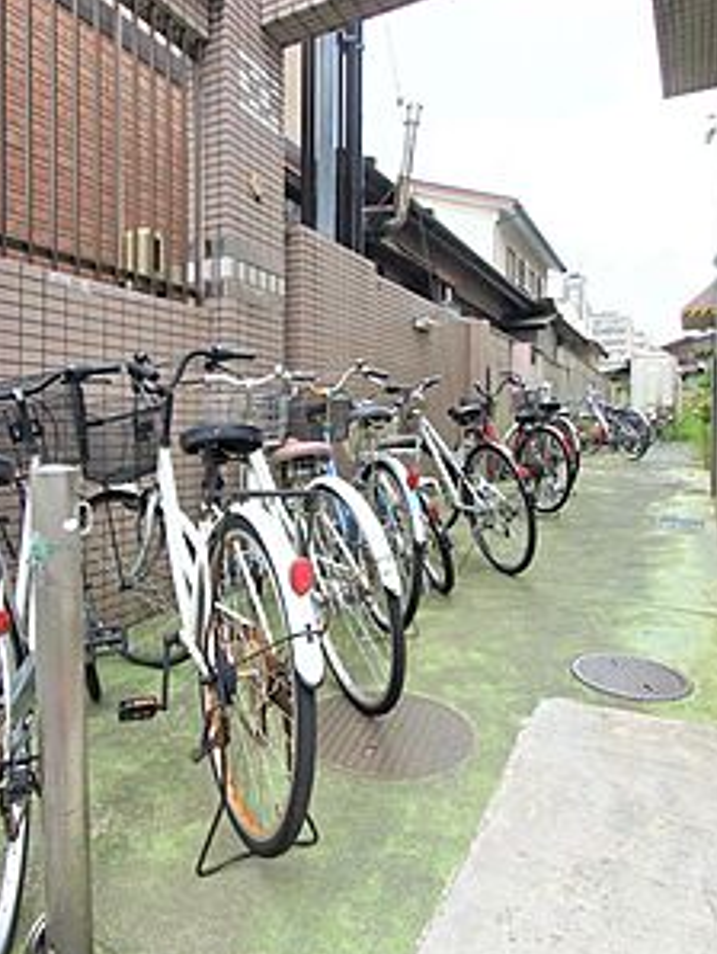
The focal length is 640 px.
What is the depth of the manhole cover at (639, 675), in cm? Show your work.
Endpoints: (571, 670), (692, 687)
Real span ≈ 41.2 cm
Span in pixels = √((692 - 571)² + (687 - 670)²) = 122 px
Depth = focal length × real span / span in pixels = 640 × 41.2 / 122 = 216.1 cm
